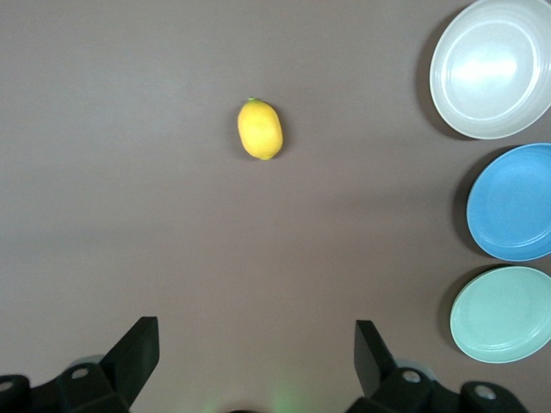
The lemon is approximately 2.4 inches in width.
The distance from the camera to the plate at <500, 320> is 24.1 inches.
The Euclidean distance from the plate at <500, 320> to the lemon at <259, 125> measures 22.1 inches.
